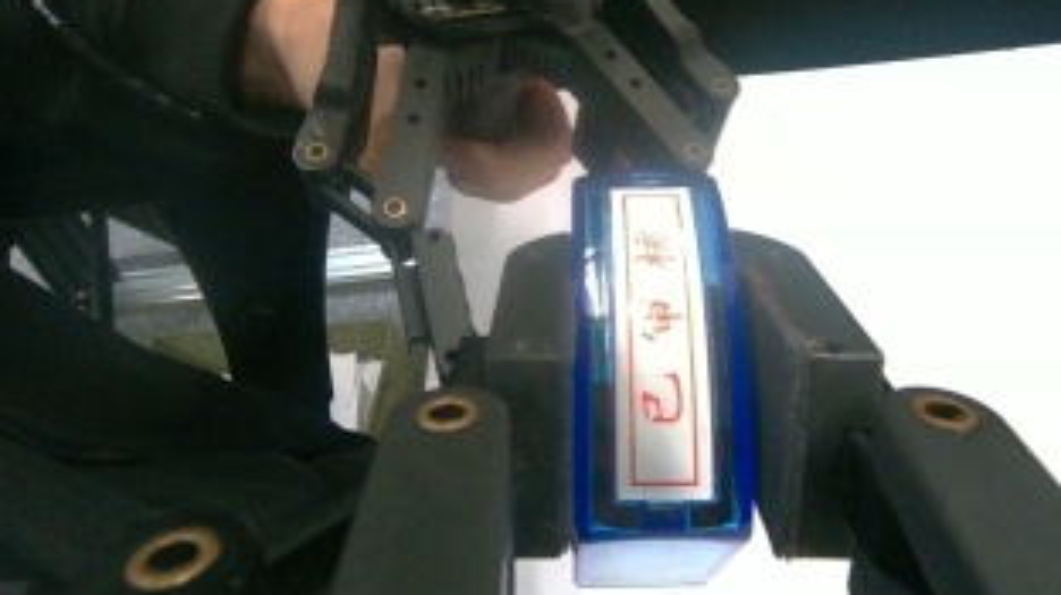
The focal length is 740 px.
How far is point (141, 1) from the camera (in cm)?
27.6
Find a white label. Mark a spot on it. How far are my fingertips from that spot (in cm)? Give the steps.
Where the fingertips would meet: at (642, 296), depth ≈ 11.2 cm
White label: at (661, 345), depth ≈ 8.7 cm
Ahead = object depth - fingertip depth = 8.7 - 11.2 = -2.5 cm
Right of the fingertips ≈ 0.0 cm
Down from the fingertips ≈ 0.4 cm
Total distance = √(ahead² + right² + down²) = √((-2.5)² + 0.0² + 0.4²) = 2.5 cm
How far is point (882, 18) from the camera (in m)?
0.66
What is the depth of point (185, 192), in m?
0.38
